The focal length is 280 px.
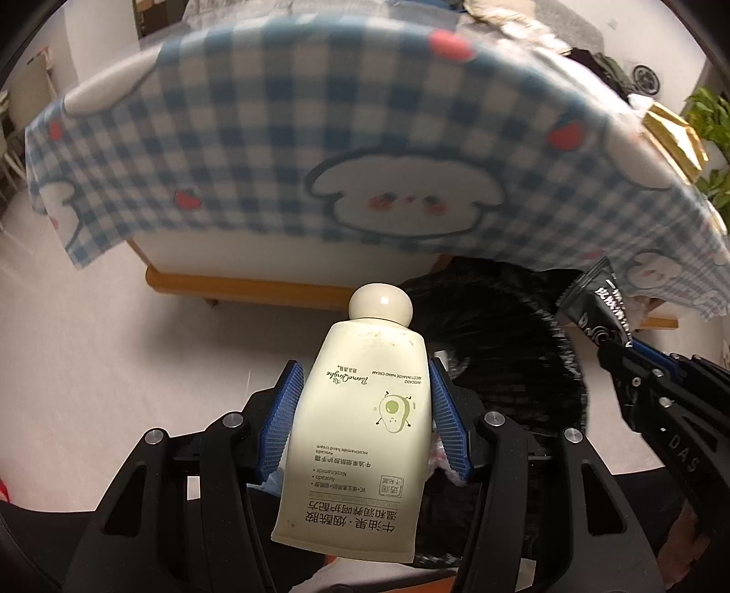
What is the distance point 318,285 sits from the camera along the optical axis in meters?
0.35

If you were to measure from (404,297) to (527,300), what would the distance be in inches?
8.03

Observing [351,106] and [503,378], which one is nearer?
[351,106]

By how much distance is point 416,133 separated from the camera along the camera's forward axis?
0.12 meters

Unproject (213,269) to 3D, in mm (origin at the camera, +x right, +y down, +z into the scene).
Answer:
(-190, -39, 321)

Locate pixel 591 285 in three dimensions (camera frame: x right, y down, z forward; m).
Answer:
(0.142, -0.009, 0.132)

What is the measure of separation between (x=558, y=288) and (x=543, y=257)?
0.548ft

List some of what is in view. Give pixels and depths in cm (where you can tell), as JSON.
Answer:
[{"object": "plant", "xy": [711, 119]}, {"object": "packet", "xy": [602, 310], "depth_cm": 12.3}, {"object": "black bag", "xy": [515, 329], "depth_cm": 28.3}, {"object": "pale green hand cream tube", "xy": [360, 438], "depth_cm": 8.6}]

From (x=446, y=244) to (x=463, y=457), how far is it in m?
0.17

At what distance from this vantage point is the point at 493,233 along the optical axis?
0.19 m

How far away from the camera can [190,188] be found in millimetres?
157

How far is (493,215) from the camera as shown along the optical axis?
174mm

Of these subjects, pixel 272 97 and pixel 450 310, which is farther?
pixel 450 310

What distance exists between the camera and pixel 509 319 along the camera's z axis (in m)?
0.28

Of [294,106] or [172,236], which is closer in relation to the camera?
[294,106]

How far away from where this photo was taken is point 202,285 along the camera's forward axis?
337 millimetres

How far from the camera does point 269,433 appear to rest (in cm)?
7.1

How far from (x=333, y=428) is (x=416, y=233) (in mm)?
152
